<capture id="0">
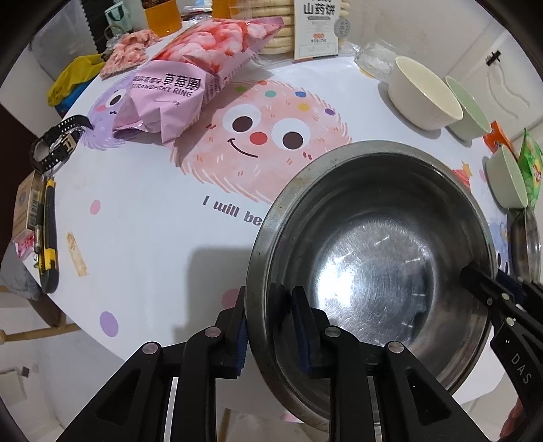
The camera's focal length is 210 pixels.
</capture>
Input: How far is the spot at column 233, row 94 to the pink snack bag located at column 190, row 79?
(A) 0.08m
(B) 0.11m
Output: (A)
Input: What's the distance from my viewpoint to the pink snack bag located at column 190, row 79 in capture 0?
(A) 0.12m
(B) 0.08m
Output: (A)
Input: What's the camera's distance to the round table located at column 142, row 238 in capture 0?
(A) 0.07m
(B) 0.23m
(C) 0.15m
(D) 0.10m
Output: (C)
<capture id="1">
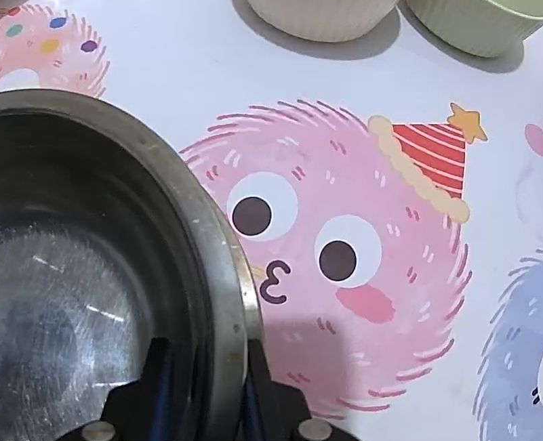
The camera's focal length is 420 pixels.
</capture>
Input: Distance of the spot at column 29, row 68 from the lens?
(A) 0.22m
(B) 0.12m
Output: (A)
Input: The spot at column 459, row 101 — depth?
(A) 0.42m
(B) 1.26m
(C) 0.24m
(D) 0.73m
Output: (C)
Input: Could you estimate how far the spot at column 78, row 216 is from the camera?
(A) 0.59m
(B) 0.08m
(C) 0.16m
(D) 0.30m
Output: (C)
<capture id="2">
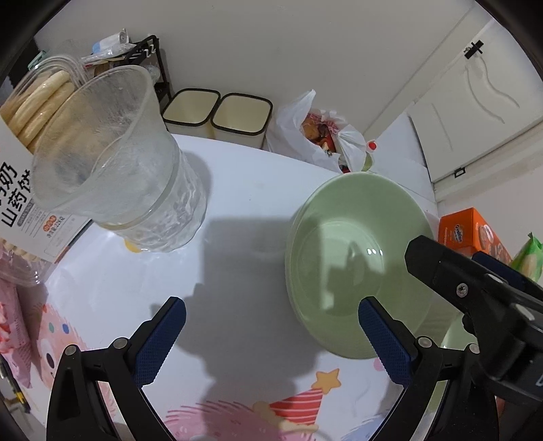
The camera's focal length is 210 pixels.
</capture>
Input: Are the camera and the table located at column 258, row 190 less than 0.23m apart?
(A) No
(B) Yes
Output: (B)
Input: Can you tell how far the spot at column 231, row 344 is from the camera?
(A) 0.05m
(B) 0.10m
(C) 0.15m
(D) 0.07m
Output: (C)
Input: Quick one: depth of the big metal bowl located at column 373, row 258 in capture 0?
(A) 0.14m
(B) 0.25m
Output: (A)
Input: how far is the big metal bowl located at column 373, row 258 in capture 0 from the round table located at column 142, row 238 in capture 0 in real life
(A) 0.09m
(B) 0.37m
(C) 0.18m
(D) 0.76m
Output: (C)
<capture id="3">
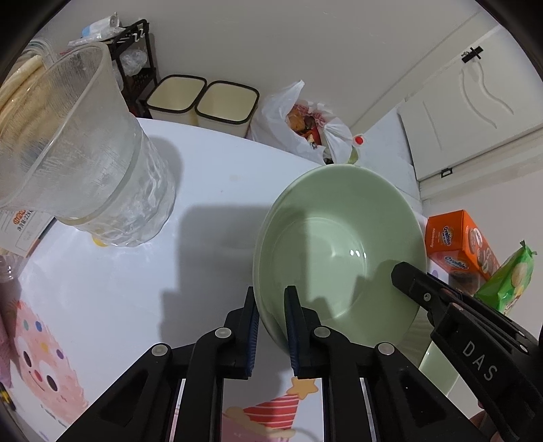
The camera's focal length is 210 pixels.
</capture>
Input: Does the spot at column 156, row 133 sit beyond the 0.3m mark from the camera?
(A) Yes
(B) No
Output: (B)
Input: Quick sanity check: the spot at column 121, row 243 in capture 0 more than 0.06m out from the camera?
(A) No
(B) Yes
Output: (B)
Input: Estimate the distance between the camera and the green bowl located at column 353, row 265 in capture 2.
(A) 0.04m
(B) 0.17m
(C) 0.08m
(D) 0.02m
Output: (B)
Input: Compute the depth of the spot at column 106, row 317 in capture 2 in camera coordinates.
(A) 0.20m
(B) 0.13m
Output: (B)
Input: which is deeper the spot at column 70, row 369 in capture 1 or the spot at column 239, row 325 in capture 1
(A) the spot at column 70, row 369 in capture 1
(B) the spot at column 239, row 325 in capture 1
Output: (A)
